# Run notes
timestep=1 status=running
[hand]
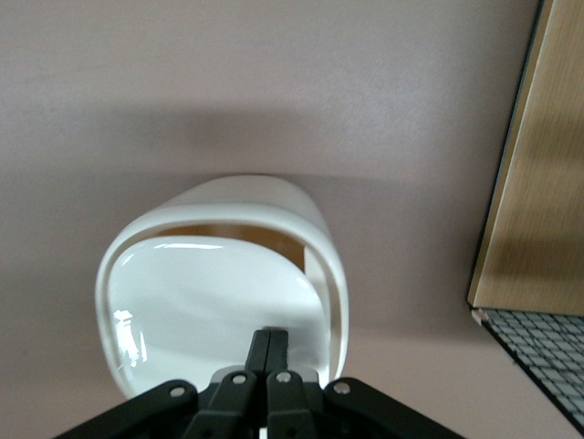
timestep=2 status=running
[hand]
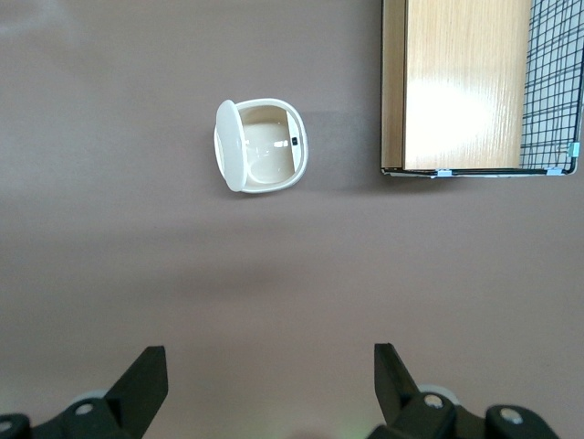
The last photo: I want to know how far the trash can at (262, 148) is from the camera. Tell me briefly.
About 63.3 centimetres from the camera.
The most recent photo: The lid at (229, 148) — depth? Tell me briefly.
Around 48.0 centimetres.
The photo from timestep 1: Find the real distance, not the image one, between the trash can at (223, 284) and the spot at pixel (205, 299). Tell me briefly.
1.3 centimetres or so.
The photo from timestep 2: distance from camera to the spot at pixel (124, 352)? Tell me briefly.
69.9 centimetres.
